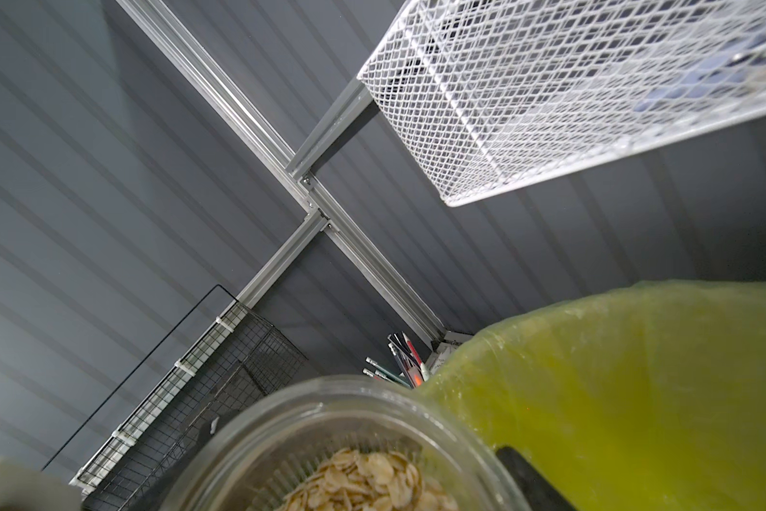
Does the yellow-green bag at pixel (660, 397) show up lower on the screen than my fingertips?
no
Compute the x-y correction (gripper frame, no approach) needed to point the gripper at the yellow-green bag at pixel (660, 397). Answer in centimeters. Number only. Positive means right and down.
15.4, 3.6
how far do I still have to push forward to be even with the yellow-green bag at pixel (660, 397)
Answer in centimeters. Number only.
6.2
